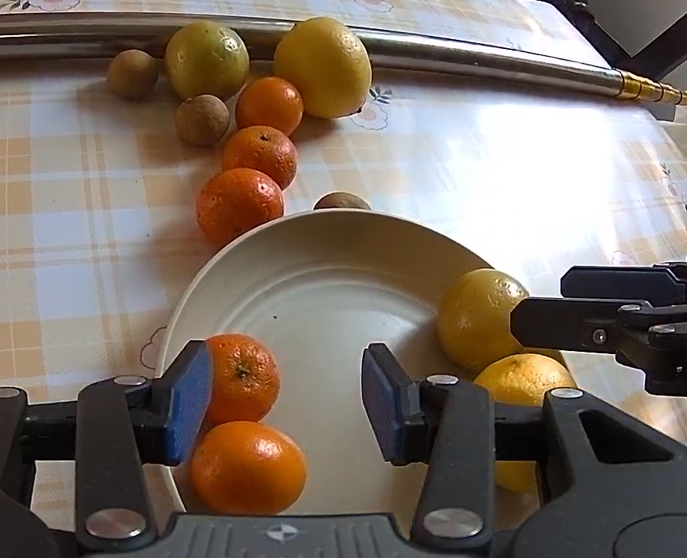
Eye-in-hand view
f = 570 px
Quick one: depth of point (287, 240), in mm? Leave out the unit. 253
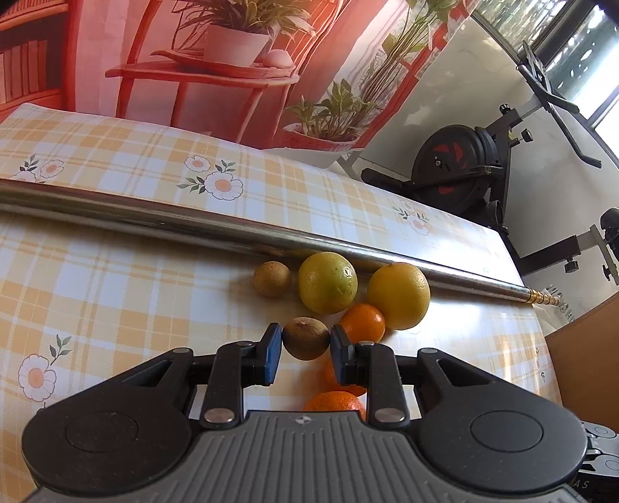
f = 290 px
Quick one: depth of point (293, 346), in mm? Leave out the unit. 136
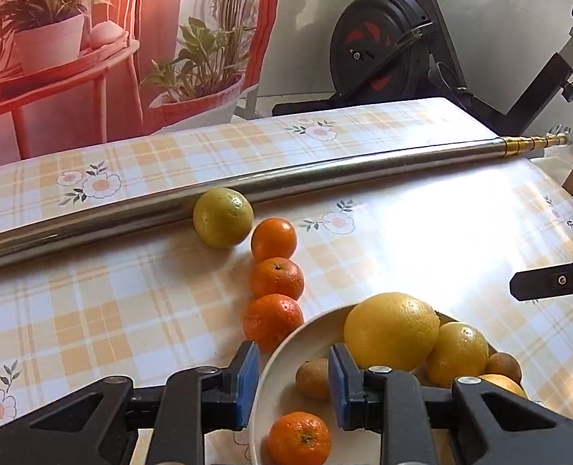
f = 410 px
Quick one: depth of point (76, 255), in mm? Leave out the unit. 299
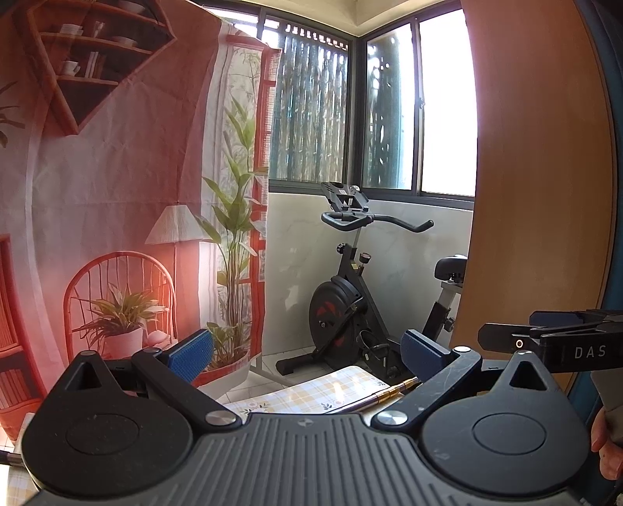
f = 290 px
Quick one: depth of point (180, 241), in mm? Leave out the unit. 893
